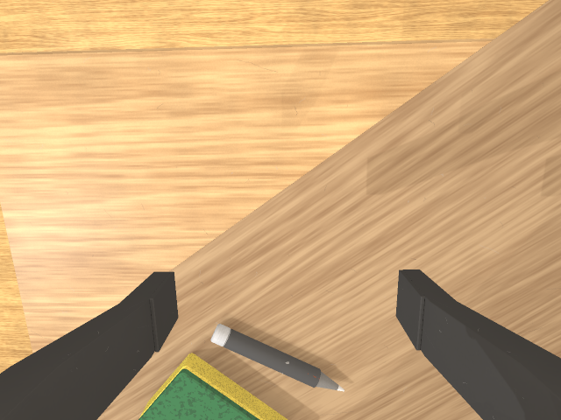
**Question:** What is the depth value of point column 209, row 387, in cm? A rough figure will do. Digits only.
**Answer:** 24

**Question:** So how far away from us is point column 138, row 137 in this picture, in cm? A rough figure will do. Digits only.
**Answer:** 23

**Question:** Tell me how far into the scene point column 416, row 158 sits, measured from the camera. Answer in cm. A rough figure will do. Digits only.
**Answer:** 22

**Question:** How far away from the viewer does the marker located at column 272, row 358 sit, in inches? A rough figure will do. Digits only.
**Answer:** 10

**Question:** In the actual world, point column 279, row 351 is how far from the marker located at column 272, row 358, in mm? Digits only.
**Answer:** 8

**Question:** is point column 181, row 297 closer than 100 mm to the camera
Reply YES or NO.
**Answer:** NO

